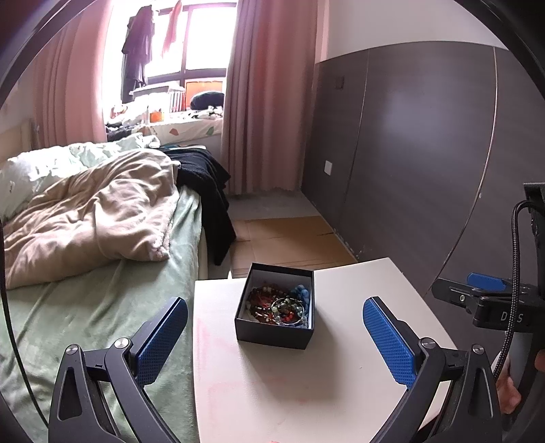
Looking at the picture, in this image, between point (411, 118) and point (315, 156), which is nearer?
point (411, 118)

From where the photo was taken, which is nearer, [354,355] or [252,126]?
[354,355]

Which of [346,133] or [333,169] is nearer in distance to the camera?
[346,133]

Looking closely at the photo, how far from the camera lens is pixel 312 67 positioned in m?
1.22

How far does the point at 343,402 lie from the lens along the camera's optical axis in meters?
0.21

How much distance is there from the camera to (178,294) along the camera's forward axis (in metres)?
0.35

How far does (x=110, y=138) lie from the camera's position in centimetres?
118.5

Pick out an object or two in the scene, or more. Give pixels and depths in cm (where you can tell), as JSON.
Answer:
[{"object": "small black open box", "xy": [275, 329], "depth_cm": 25.6}, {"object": "dark panelled wall", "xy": [426, 153], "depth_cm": 61.0}, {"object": "beige duvet", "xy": [89, 211]}, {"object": "bed", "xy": [102, 290], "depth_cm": 30.6}, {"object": "white table", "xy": [307, 392], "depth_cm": 22.3}]

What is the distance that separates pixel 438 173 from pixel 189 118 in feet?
5.82

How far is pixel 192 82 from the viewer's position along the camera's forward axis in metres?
1.74

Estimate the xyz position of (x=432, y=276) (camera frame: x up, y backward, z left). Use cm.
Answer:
(-15.4, -63.9, -61.9)

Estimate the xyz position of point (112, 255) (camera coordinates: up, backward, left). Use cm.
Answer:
(-4.0, -34.6, 34.2)

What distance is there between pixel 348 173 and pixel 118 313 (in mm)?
1253

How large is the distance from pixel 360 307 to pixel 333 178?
1.14 metres

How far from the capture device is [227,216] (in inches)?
43.53

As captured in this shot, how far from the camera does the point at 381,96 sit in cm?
76.1

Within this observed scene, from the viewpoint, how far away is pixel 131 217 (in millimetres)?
436

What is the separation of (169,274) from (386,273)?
468 millimetres
